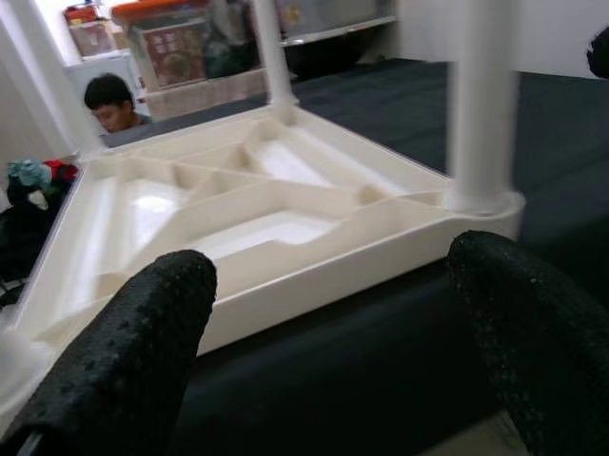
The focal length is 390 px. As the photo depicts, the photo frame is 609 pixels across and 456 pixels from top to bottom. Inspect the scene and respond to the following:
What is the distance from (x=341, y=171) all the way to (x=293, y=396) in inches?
10.11

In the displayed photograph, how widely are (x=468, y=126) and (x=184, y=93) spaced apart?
124.8cm

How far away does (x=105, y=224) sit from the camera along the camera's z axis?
1.315 feet

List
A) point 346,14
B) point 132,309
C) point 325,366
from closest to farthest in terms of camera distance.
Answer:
point 132,309 < point 325,366 < point 346,14

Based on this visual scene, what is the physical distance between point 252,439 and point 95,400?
201 mm

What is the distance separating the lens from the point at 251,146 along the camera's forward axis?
1.830ft

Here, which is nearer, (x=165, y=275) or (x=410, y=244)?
(x=165, y=275)

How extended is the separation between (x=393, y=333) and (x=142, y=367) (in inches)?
8.12

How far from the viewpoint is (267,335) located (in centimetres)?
25.0

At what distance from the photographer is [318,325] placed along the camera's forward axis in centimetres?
25.2

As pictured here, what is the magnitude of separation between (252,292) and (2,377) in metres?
0.13

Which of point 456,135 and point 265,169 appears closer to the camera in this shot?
point 456,135

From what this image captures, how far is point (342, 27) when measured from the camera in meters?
1.04

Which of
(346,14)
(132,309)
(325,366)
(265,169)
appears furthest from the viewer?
(346,14)

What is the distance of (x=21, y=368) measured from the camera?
0.674 ft

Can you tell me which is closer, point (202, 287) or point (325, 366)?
point (202, 287)

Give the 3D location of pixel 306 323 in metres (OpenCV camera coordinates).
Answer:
(-0.001, 0.064, 0.255)

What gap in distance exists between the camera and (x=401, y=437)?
10.13 inches

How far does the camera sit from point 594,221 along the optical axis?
0.962ft

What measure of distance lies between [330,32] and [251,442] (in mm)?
1025

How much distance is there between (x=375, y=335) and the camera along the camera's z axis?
0.805 feet

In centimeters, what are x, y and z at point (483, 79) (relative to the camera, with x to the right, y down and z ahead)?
(10.4, -8.7, 22.9)

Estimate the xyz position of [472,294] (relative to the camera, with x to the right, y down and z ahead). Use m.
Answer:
(0.038, 0.016, 0.089)
